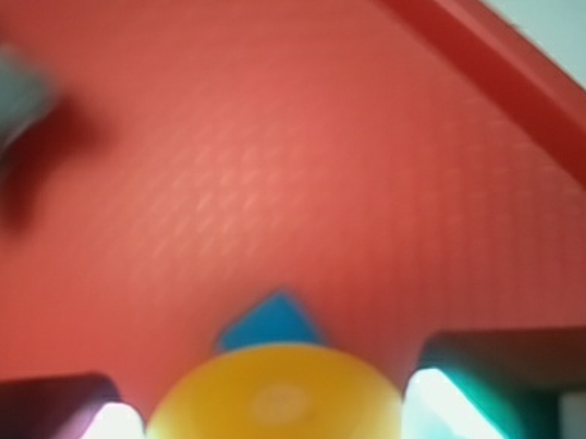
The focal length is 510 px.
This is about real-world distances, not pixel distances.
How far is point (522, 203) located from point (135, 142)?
14.3 centimetres

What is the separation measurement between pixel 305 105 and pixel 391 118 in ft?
0.103

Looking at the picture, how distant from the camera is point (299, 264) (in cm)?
18.2

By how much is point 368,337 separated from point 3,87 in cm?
14.7

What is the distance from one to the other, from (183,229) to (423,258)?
0.087 m

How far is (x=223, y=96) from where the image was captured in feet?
0.610

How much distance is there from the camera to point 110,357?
179 millimetres

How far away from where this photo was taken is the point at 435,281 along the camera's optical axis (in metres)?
0.180

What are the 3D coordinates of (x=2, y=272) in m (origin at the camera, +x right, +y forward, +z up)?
(-0.110, 0.182, -0.020)

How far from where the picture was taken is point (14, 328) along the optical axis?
181mm

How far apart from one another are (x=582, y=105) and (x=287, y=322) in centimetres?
12.2

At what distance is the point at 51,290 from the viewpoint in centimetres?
18.2

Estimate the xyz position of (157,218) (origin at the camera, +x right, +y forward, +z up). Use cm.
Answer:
(-4.9, 18.3, 0.0)

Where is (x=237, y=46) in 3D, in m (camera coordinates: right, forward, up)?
(-0.021, 0.187, 0.064)

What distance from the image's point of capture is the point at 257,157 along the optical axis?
7.25 inches

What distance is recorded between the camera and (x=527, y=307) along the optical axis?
0.179 metres

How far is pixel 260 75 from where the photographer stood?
18.6 cm
